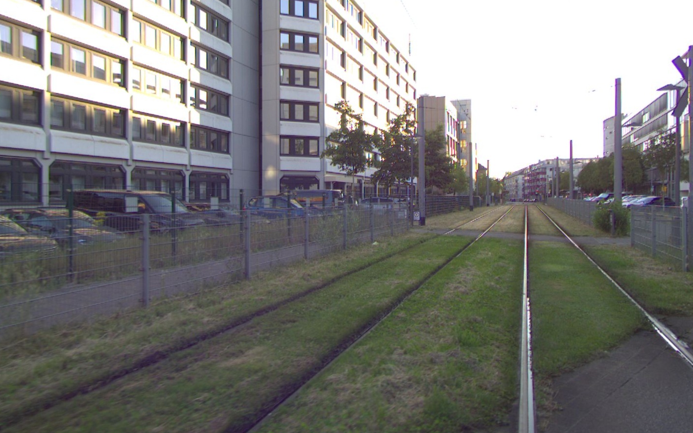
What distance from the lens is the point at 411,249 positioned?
13175 mm

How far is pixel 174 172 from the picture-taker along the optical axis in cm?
3532

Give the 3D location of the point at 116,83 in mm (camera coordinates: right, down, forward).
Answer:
(-14762, -8224, 29992)

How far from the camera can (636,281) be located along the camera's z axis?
8502 millimetres

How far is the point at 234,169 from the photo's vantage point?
42651mm

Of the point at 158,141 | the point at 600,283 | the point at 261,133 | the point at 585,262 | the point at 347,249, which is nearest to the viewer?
the point at 600,283

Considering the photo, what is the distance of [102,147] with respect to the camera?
93.9 ft

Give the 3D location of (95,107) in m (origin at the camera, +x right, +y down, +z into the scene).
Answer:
(-15.51, -6.44, 28.82)

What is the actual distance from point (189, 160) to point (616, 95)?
92.1ft

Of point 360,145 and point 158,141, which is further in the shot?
point 158,141

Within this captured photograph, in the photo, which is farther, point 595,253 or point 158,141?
point 158,141

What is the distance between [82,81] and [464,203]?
3960 centimetres

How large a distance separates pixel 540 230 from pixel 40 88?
25632mm

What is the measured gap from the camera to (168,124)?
34.9 m

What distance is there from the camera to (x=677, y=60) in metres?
10.2

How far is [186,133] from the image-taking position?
36271 millimetres

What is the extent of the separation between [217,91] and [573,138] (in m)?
32.4

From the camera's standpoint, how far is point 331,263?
10322 millimetres

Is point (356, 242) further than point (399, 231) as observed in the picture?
No

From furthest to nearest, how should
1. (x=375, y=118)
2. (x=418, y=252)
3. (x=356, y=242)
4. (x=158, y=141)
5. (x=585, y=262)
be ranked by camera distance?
(x=375, y=118)
(x=158, y=141)
(x=356, y=242)
(x=418, y=252)
(x=585, y=262)

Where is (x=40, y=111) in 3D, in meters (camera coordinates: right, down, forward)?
(-16.48, -5.43, 25.01)

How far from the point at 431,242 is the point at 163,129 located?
30702mm

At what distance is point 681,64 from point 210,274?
402 inches
